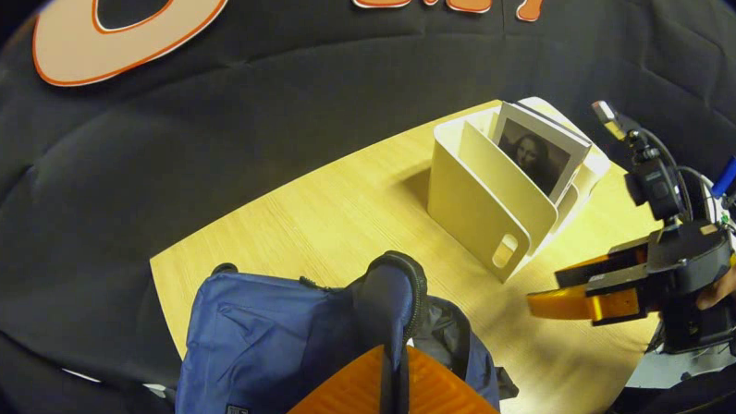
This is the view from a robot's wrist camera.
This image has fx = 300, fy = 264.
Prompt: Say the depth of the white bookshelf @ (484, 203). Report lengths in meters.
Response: 0.438 m

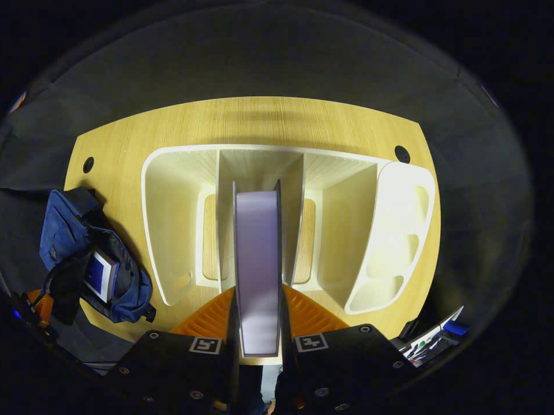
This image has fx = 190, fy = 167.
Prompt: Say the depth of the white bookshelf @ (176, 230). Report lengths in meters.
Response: 0.245 m

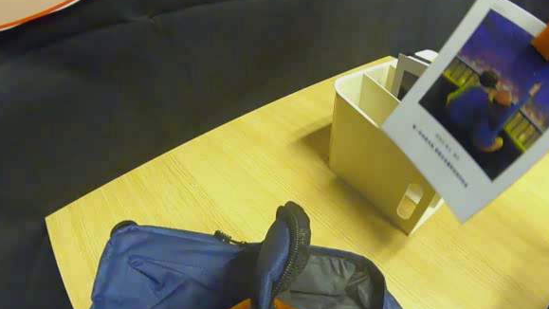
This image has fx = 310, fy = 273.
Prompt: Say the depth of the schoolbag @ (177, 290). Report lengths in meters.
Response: 0.324 m

